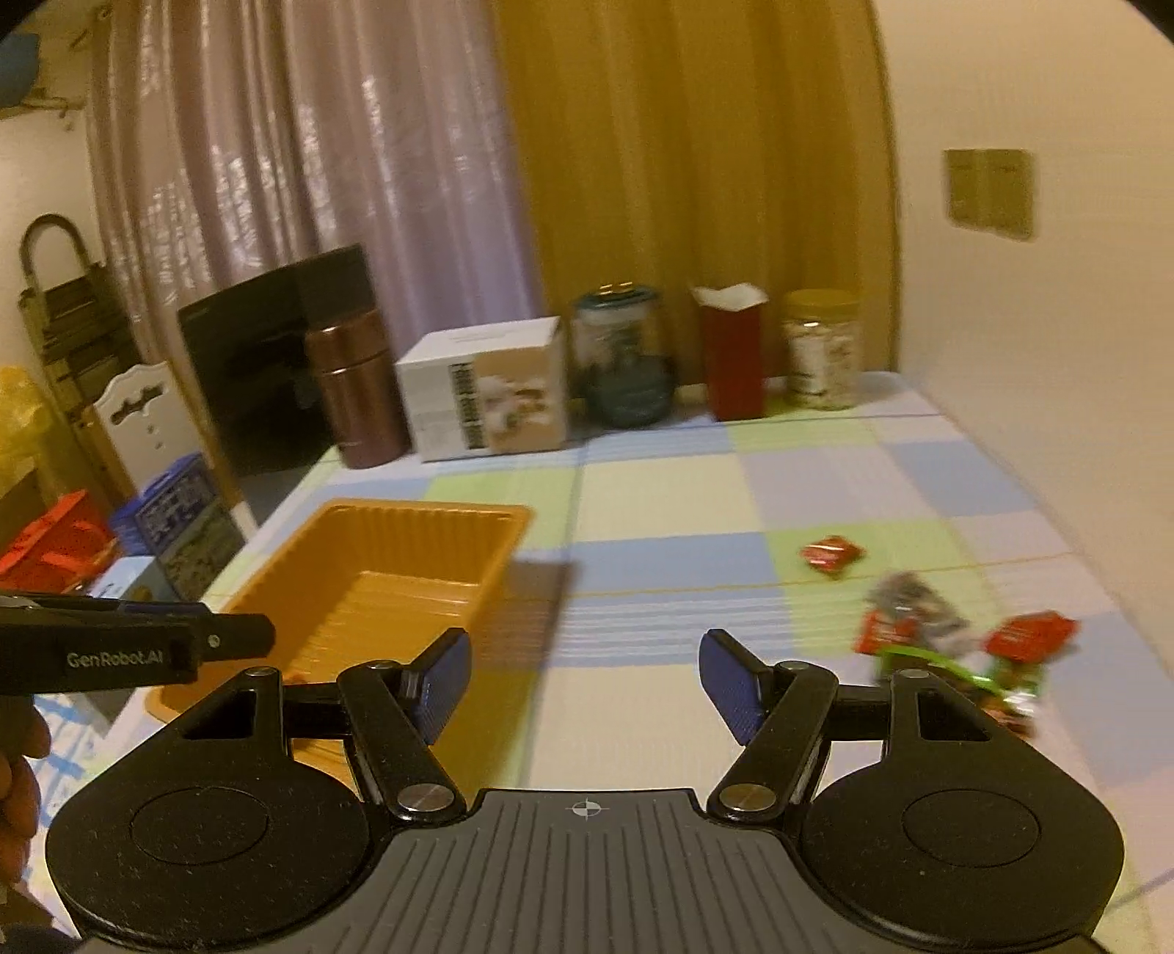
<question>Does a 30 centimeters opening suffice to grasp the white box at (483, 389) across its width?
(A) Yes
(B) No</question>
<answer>A</answer>
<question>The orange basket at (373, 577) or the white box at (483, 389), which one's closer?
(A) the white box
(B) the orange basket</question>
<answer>B</answer>
